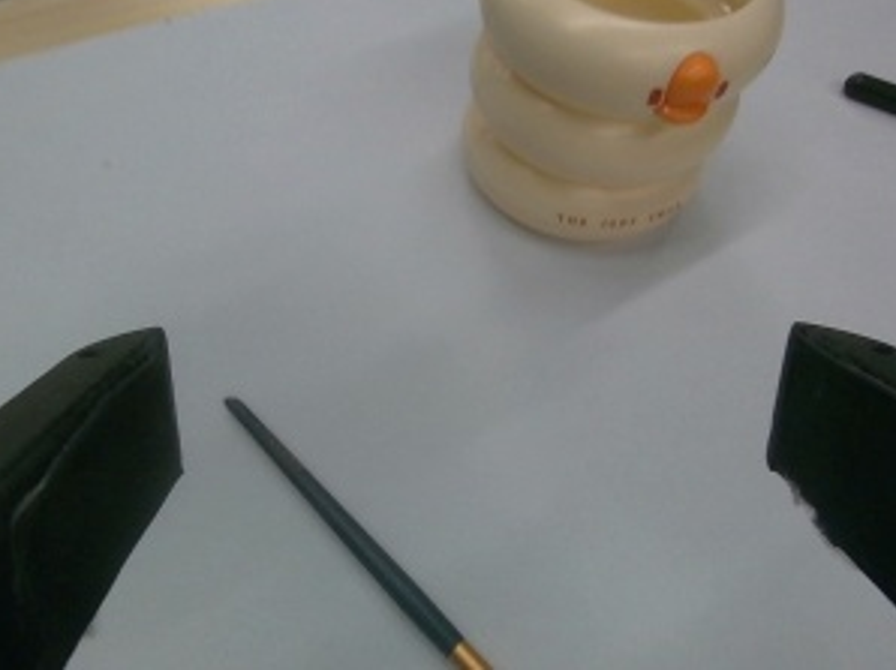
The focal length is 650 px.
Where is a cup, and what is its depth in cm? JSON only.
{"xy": [626, 43], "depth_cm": 19.5}
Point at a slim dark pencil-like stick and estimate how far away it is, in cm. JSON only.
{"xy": [392, 578], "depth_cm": 20.0}
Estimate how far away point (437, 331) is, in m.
0.250
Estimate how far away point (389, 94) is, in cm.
32.0
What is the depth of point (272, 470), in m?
0.220
